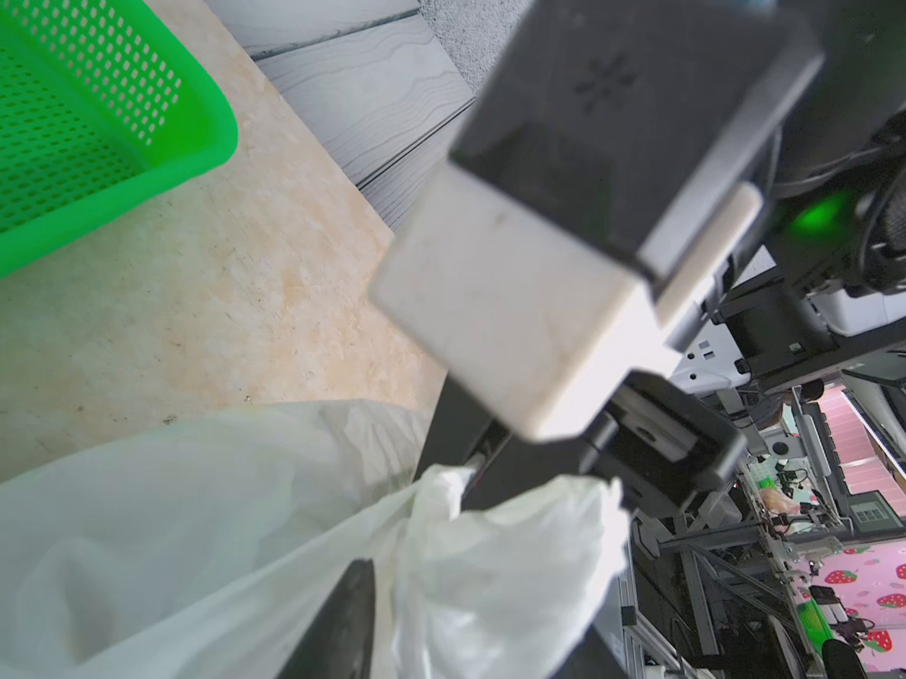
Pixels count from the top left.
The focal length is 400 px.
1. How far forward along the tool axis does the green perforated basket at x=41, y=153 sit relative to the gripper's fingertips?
274 mm in the pointing direction.
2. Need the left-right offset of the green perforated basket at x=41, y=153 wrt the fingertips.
Roughly 305 mm left.
